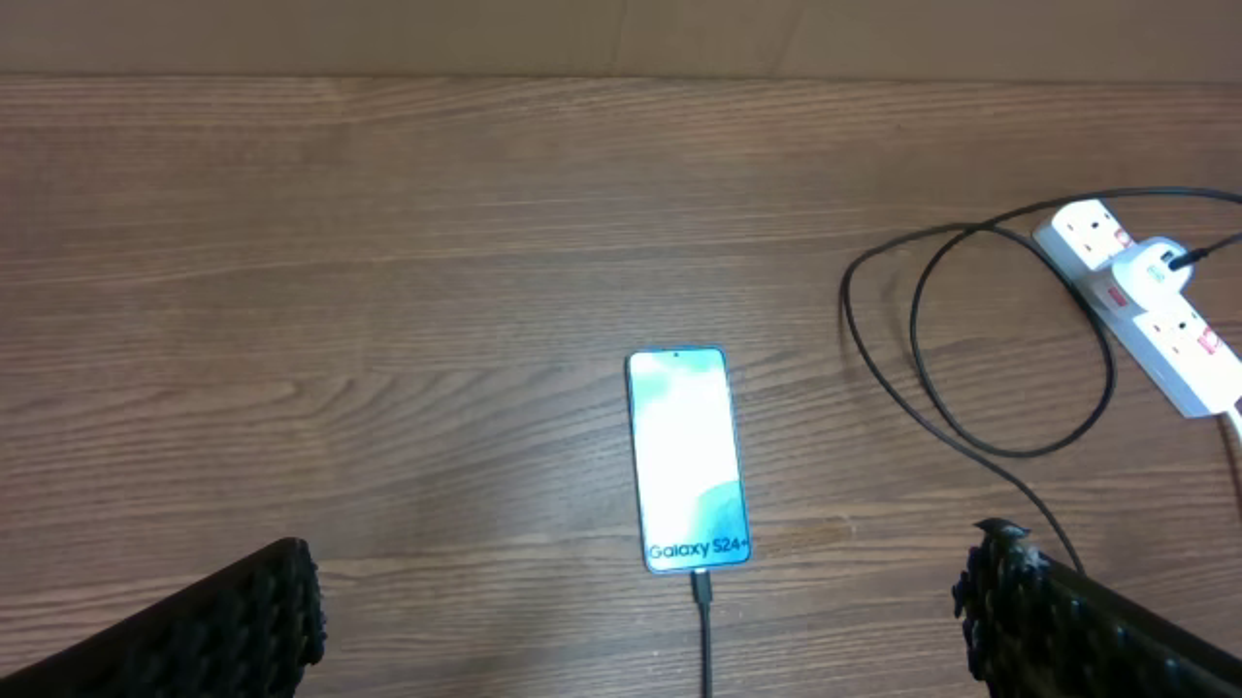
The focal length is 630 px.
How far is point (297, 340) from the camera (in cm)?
44.6
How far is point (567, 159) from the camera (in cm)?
51.7
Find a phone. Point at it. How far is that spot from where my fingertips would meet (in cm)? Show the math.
Where the fingertips would meet: pixel (616, 573), depth ≈ 9.5 cm
Phone: pixel (687, 464), depth ≈ 45.3 cm
Ahead = object depth - fingertip depth = 45.3 - 9.5 = 35.8 cm
Right of the fingertips ≈ 4.8 cm
Down from the fingertips ≈ 4.8 cm
Total distance = √(ahead² + right² + down²) = √(35.8² + 4.8² + 4.8²) = 36.4 cm
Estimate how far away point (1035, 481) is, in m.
0.50
